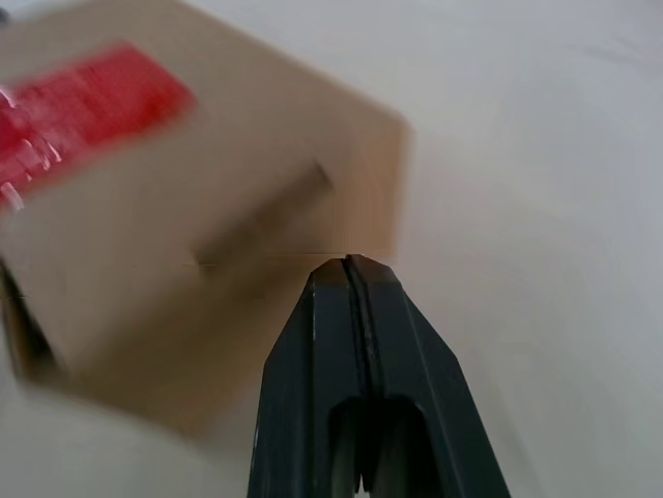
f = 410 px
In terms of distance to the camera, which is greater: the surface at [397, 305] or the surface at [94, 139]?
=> surface at [94, 139]
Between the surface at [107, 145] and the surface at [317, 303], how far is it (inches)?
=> 2.8
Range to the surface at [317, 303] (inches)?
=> 2.7
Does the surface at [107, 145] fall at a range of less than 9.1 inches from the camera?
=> yes
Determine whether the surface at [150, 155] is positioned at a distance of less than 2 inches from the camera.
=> no
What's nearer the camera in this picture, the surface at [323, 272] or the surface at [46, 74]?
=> surface at [323, 272]
